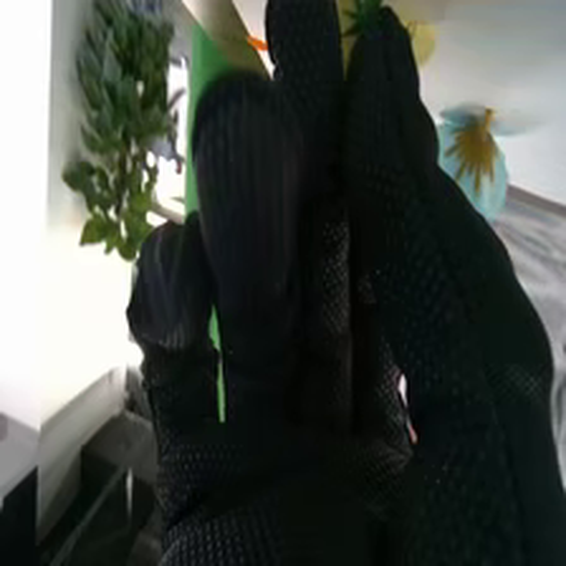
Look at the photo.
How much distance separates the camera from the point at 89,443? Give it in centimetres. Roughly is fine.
284 cm

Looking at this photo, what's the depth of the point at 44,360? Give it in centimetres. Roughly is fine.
231 cm

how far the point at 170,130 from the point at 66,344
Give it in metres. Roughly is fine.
1.42 m

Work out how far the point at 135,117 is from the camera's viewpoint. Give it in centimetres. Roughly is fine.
252 cm

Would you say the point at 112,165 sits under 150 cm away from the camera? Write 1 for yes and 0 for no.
0

